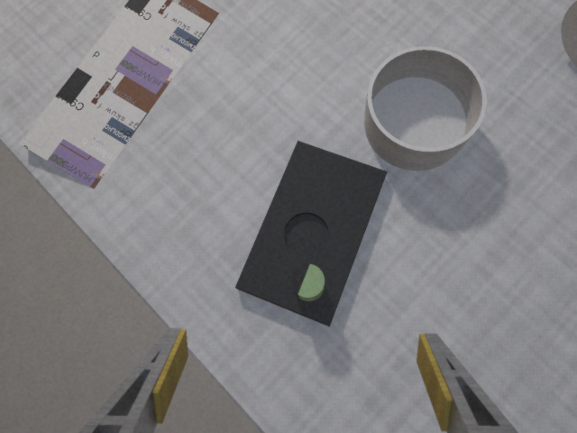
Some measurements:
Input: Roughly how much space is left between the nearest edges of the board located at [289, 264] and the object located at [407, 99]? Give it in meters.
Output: Roughly 0.008m
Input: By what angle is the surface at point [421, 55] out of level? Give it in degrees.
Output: Roughly 90 degrees
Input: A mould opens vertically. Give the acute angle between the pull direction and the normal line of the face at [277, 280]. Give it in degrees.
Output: Roughly 0 degrees
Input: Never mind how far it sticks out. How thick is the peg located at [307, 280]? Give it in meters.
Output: Roughly 0.018m
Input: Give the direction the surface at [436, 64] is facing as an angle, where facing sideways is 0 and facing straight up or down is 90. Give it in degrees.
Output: Roughly 1 degree
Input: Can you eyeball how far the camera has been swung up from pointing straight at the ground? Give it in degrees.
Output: Roughly 16 degrees
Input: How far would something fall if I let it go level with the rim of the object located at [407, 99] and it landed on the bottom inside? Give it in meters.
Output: Roughly 0.029m
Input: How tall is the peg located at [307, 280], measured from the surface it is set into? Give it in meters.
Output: Roughly 0.023m
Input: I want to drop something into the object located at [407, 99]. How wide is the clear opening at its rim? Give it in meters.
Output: Roughly 0.063m
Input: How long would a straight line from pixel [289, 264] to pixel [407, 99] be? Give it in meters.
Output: Roughly 0.132m
